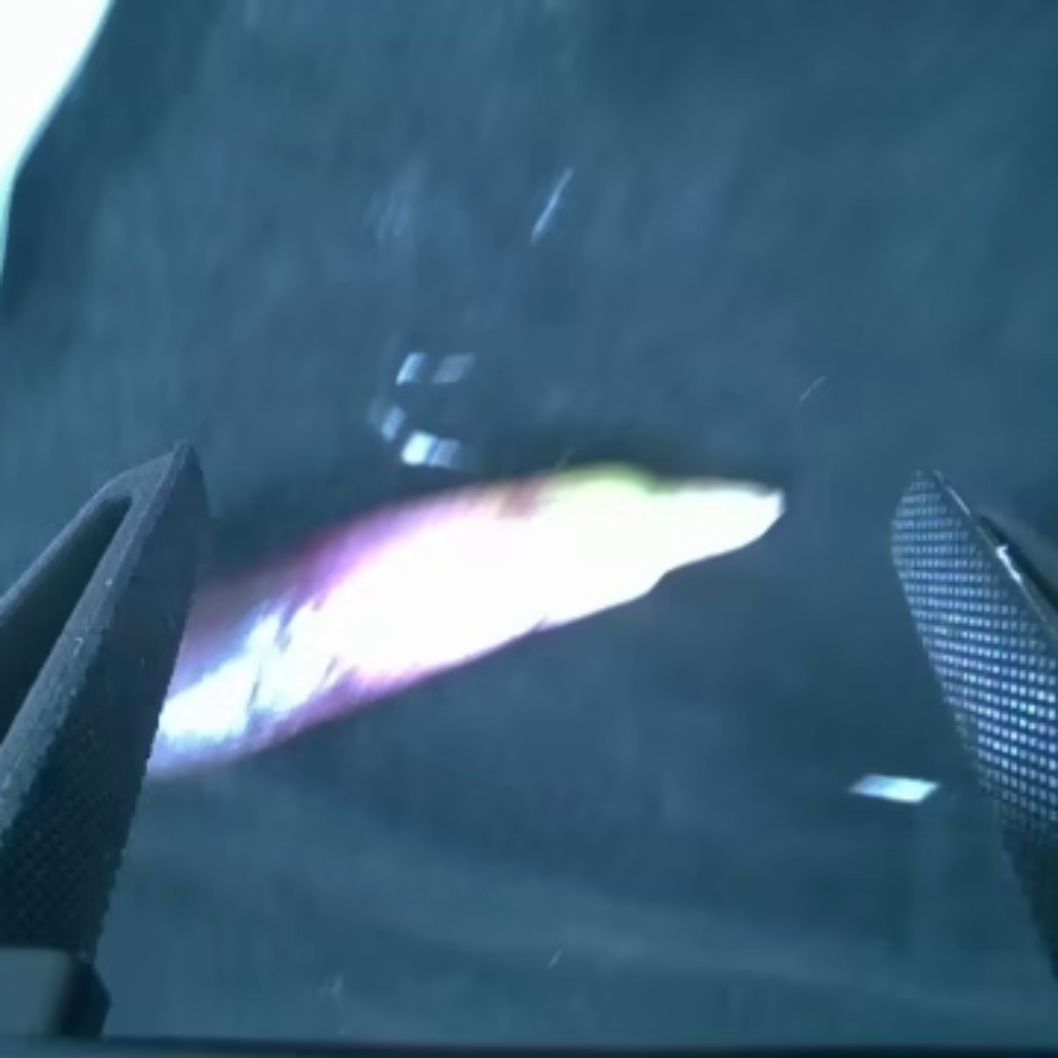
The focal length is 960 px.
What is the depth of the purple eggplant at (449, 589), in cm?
20.0
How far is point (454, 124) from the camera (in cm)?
17.6
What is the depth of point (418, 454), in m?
0.209
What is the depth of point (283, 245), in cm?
19.5
